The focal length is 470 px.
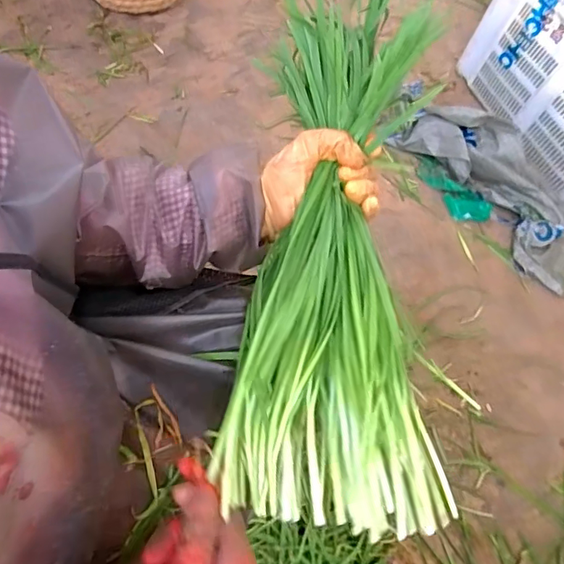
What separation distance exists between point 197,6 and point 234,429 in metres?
1.47

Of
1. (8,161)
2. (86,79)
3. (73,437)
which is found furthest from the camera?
(86,79)

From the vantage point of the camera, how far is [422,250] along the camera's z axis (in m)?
1.20

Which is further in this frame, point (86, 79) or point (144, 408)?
point (86, 79)

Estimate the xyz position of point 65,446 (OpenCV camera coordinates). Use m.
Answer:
(-0.137, 0.100, 0.299)

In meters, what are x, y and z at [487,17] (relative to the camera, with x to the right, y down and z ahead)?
(0.557, -0.735, 1.309)

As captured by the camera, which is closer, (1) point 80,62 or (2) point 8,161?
(2) point 8,161

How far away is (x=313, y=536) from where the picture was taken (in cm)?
74.4

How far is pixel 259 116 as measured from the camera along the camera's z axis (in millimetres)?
1293

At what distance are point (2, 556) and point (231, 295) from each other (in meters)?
0.26

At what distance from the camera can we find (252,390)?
371 millimetres

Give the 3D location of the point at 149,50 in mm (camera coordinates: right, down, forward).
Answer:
(-397, -694, 1290)

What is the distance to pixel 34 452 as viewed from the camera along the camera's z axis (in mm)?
271

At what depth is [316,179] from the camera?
0.41 m

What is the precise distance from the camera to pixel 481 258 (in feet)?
4.00

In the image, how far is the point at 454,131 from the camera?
121.0 cm

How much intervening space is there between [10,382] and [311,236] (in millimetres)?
241

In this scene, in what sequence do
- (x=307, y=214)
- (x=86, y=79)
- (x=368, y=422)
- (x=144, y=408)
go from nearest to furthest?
(x=368, y=422)
(x=307, y=214)
(x=144, y=408)
(x=86, y=79)

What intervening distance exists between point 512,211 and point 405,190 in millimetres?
265

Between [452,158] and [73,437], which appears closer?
[73,437]

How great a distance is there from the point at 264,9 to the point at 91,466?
1.42 meters

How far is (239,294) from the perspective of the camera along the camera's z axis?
46.5 centimetres

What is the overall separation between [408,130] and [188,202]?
0.99 metres
